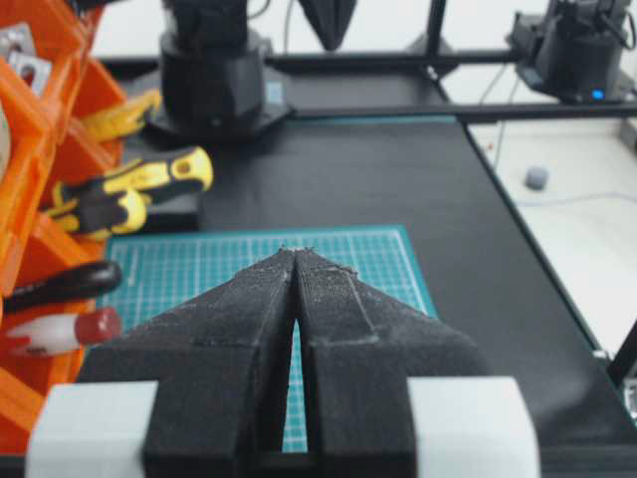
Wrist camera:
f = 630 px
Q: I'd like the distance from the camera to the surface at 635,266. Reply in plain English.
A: Seen from the camera, the surface at 635,266 lies at a depth of 173.1 cm.
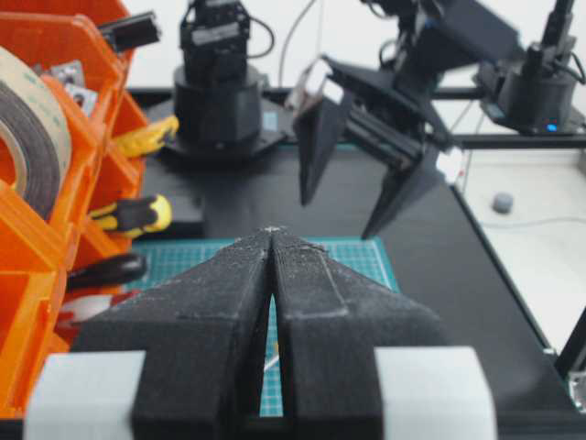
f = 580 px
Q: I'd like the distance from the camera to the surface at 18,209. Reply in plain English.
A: Seen from the camera, the surface at 18,209 lies at a depth of 23.8 cm.
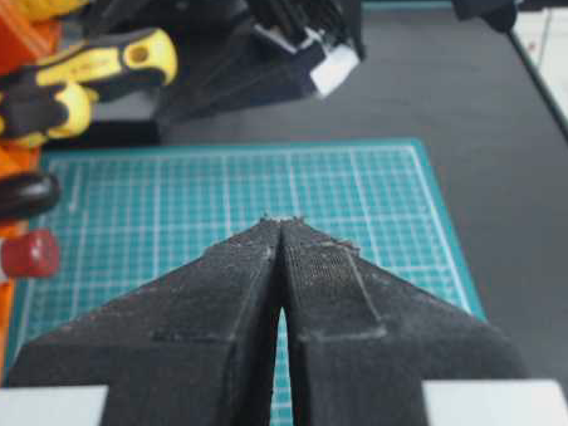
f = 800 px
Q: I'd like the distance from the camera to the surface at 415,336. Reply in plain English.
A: Seen from the camera, the surface at 415,336 lies at a depth of 7.8 cm.
